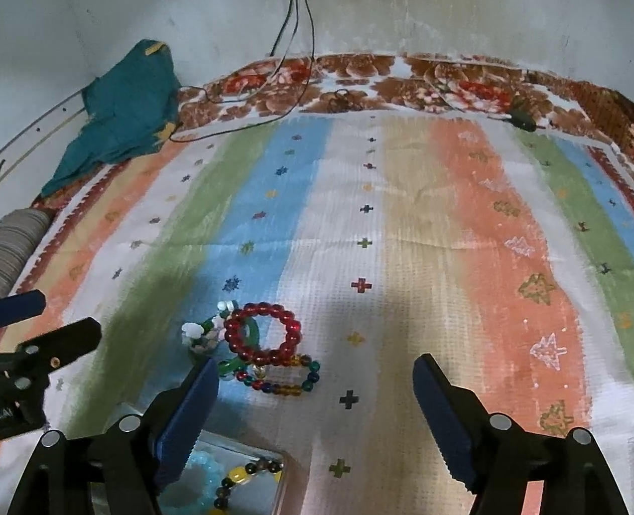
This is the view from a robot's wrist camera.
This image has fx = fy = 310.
[request] What distance is the point at column 568, row 240 from the camera at?
[reply] 308 mm
[request] What's the range from the camera to the bedspread at column 472, row 207?
[reply] 364 mm
[request] Does the point at column 552, row 353 or the point at column 408, row 55 sit farther from the camera?
[reply] the point at column 408, row 55
[request] Which is closer to the camera if you compare the point at column 319, row 187 and the point at column 133, row 513?
[reply] the point at column 133, row 513
